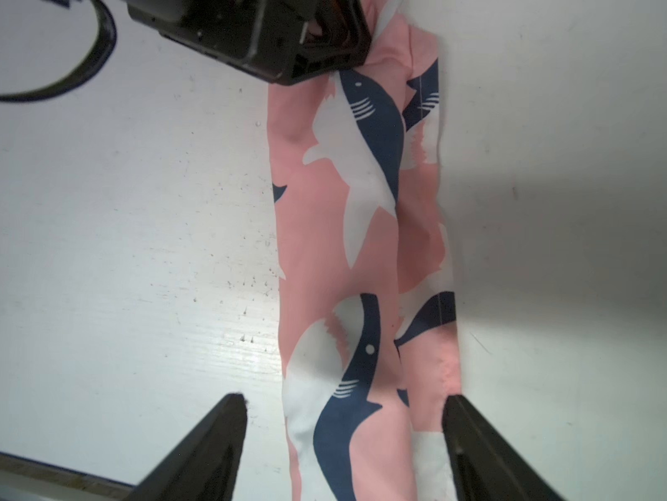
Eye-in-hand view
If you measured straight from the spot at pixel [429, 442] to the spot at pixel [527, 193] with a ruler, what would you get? 15.8 centimetres
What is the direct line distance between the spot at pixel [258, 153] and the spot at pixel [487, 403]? 21.0 centimetres
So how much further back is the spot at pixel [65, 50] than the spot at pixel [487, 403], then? 3.4 centimetres
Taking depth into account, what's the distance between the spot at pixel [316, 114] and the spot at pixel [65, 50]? 20.0 centimetres
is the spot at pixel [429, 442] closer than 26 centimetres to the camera yep
